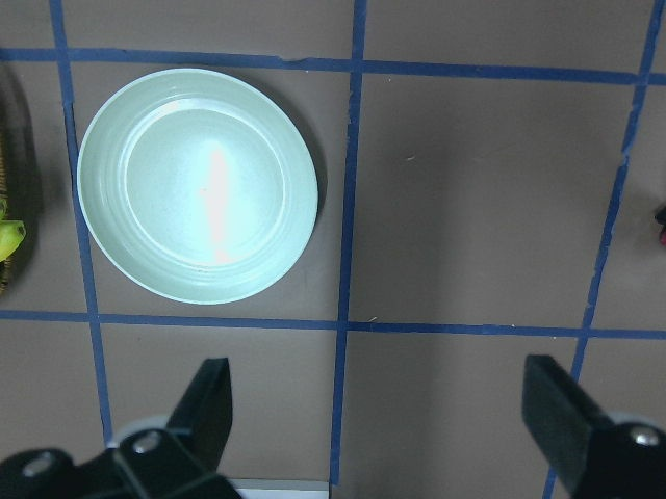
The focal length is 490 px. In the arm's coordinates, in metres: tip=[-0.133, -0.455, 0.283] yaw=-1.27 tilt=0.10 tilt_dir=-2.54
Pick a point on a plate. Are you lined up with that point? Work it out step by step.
Plate: at (198, 181)
Where the gripper would land: (351, 195)
Gap right in the image ≈ -0.133 m
Gap up in the image ≈ 0.017 m
Image right, in the arm's axes = (cos(yaw), sin(yaw)) = (cos(-1.27), sin(-1.27)) = (0.296, -0.955)
Image up, in the arm's axes = (-sin(yaw), cos(yaw)) = (0.955, 0.296)
Move = gap right * image right + gap up * image up = -0.133 * (0.296, -0.955) + 0.017 * (0.955, 0.296) = (-0.023, 0.132) m
New position = tip + move = (-0.133, -0.455) + (-0.023, 0.132) = (-0.156, -0.323) m
Distance to move = sqrt((-0.023)^2 + 0.132^2) = 0.134 m
Lined up (within 0.02 m)? 0.134 >= 0.02, so no
